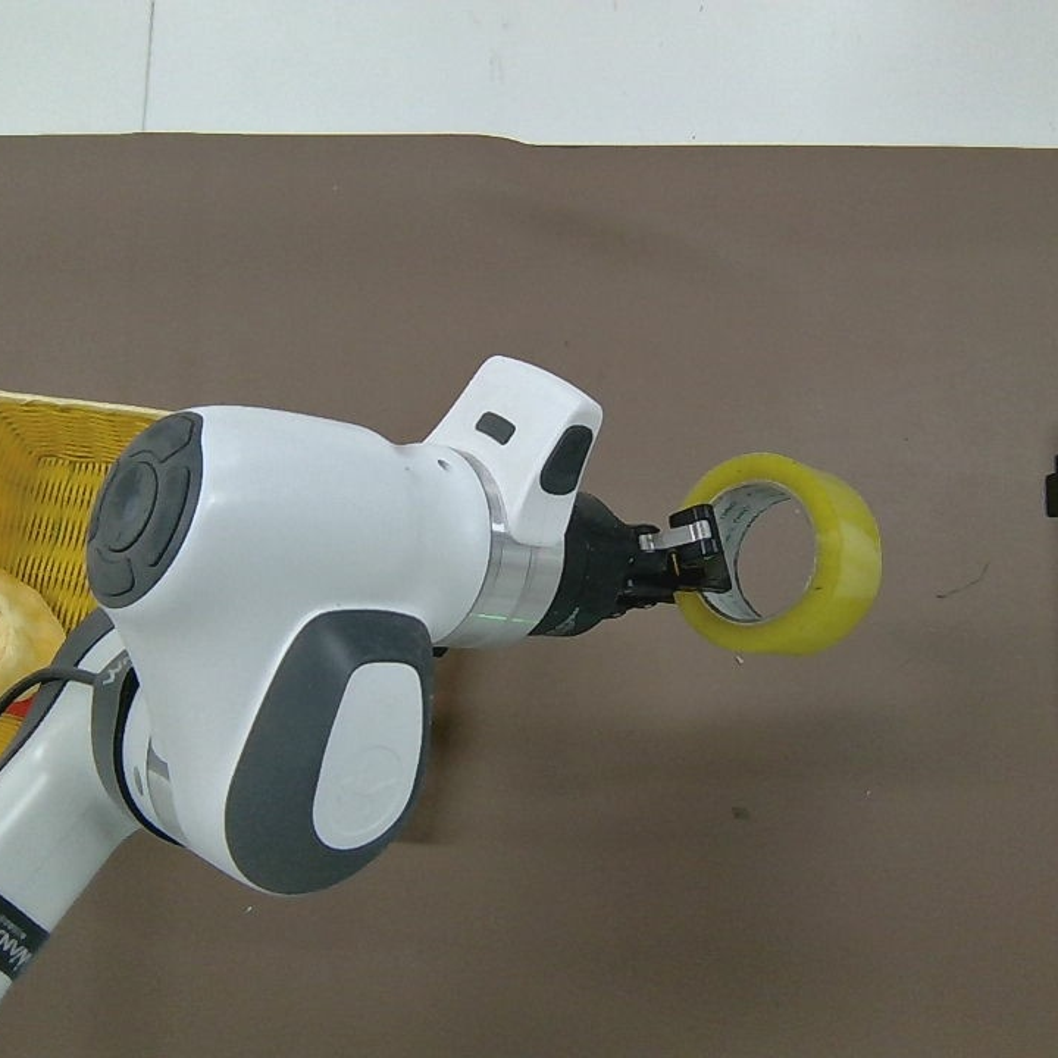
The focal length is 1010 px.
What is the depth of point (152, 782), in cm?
37.7
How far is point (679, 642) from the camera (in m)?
0.86
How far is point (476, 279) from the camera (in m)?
0.92
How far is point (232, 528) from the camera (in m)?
0.34
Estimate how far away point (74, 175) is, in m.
0.93
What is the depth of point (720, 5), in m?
0.96
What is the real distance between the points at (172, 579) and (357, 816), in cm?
11.2
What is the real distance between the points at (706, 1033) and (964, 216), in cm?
75.2
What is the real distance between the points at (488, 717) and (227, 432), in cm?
54.9
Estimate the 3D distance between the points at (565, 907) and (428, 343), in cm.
50.2
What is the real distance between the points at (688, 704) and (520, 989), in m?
0.27
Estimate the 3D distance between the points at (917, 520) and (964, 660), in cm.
12.7
